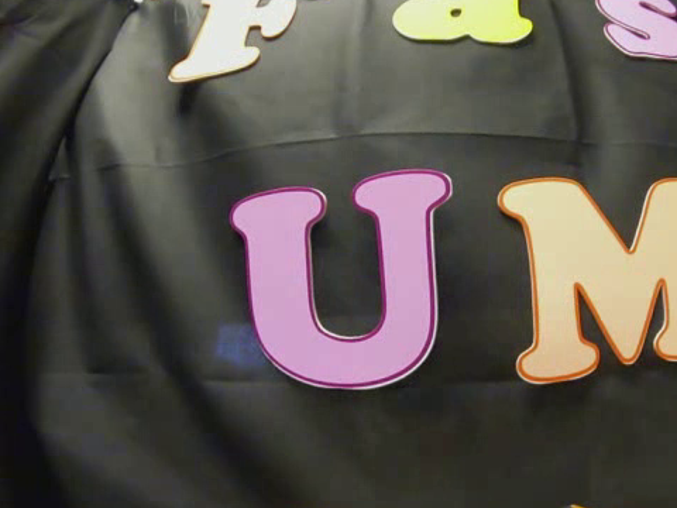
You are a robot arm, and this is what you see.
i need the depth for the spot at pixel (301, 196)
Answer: Estimated at 641 mm.
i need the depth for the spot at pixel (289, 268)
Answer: Estimated at 622 mm.
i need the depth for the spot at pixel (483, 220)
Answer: Estimated at 569 mm.
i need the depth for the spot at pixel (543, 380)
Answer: Estimated at 506 mm.
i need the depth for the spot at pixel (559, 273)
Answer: Estimated at 530 mm.
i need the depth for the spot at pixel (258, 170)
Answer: Estimated at 673 mm.
